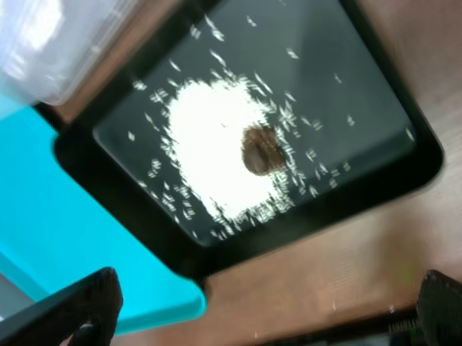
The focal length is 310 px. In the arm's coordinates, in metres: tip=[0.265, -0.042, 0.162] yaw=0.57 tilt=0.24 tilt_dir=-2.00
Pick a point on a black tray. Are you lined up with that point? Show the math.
Black tray: at (391, 168)
Spot straight below the gripper: (315, 101)
Gap right in the picture: about 0.063 m
Gap up in the picture: about -0.048 m
Picture right, in the arm's axes = (cos(yaw), sin(yaw)) = (cos(0.57), sin(0.57)) = (0.842, 0.540)
Picture up, in the arm's axes = (-sin(yaw), cos(yaw)) = (-0.540, 0.842)
Move = gap right * picture right + gap up * picture up = 0.063 * (0.842, 0.540) + (-0.048) * (-0.540, 0.842) = (0.079, -0.006) m
Goal = tip + move = (0.265, -0.042) + (0.079, -0.006) = (0.344, -0.048) m
Distance to move = sqrt(0.079^2 + (-0.006)^2) = 0.079 m
Lined up (within 0.02 m)? 0.079 >= 0.02, so no
